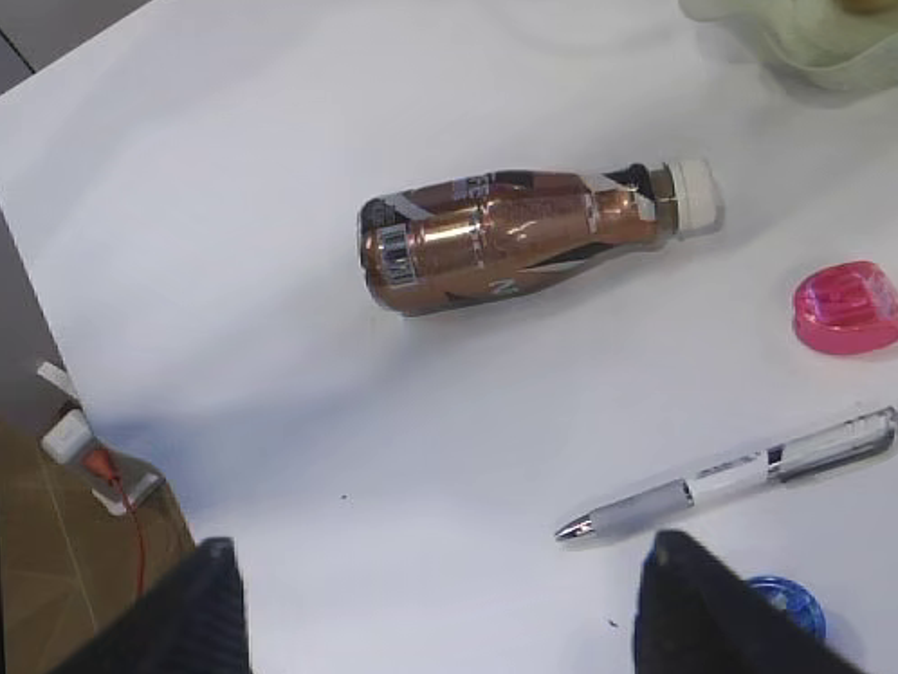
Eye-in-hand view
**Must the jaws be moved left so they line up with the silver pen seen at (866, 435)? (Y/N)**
N

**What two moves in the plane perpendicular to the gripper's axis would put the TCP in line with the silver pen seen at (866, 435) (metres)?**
Shift 0.169m to the right and 0.089m down.

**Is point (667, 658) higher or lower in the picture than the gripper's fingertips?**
Point (667, 658) is lower in the picture.

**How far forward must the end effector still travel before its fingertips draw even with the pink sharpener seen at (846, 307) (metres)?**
Looks like 0.239m.

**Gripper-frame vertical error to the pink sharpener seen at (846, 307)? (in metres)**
Go 0.053m down.

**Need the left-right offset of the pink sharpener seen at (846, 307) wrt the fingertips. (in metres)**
0.174m to the right, roughly.

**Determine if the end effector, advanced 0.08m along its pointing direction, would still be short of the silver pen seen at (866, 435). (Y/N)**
Y

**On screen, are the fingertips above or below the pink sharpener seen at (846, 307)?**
In the camera image, the fingertips are below the pink sharpener seen at (846, 307).

